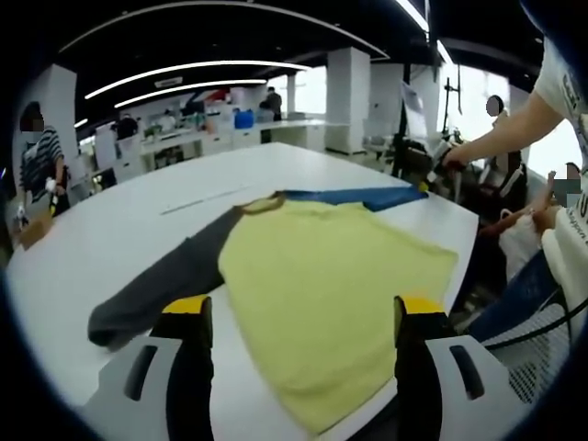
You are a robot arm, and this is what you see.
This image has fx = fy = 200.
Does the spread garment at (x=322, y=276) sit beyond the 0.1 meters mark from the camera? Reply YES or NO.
YES.
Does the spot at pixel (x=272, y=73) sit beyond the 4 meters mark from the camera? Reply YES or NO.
YES.
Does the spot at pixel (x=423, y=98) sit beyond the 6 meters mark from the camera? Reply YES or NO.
NO.
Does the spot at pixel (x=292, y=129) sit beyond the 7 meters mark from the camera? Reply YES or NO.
NO.
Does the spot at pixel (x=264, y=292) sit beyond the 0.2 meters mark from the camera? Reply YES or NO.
YES.
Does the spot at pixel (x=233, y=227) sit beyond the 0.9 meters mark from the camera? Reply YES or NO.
NO.
